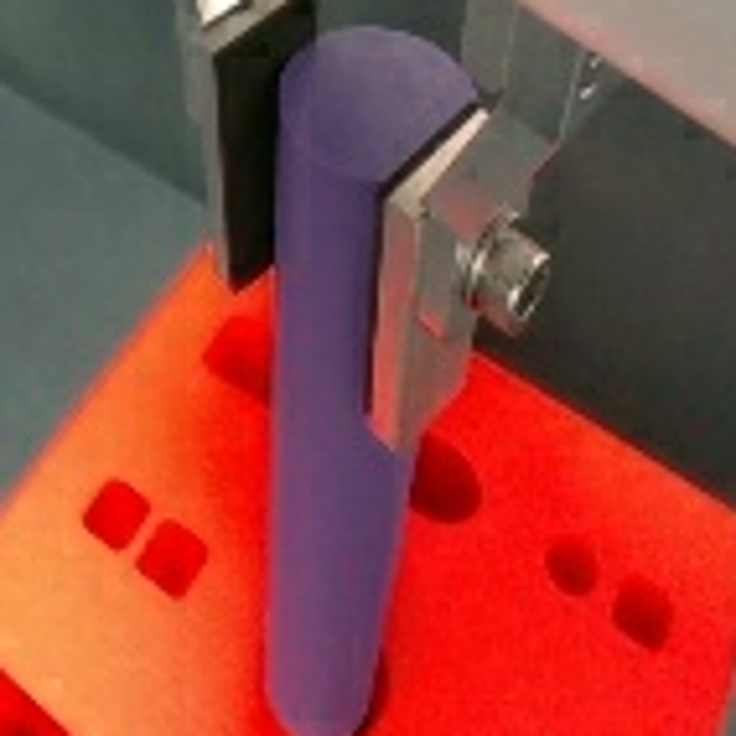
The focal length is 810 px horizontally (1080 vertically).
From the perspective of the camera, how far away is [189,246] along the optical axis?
16.19 inches

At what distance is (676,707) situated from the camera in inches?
10.04

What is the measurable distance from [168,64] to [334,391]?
0.986ft

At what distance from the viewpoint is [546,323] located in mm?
363

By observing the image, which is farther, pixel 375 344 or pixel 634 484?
pixel 634 484

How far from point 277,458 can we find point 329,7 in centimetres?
22.9

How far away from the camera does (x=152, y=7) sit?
1.311ft

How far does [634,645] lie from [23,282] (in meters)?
0.30

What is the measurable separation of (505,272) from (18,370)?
0.31 meters

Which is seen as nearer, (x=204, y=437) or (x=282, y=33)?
(x=282, y=33)

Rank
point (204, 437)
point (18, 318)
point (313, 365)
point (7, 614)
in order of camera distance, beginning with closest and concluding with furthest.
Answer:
point (313, 365) < point (7, 614) < point (204, 437) < point (18, 318)

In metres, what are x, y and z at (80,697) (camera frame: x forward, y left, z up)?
(0.241, 0.090, -0.077)

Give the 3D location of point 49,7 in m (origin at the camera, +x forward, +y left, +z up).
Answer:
(0.430, 0.170, 0.144)

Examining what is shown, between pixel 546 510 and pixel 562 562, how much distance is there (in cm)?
1.5

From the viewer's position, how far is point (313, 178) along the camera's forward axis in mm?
124

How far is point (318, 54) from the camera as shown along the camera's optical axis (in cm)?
13.5

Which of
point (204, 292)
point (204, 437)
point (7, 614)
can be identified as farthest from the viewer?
point (204, 292)

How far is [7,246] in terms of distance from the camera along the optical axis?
40.4cm

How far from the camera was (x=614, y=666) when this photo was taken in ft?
0.85

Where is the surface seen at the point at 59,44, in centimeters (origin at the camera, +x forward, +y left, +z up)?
(43.6, 16.7, 13.1)

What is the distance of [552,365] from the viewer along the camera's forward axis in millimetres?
369

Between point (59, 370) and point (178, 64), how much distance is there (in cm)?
12.9

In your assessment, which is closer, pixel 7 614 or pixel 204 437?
pixel 7 614
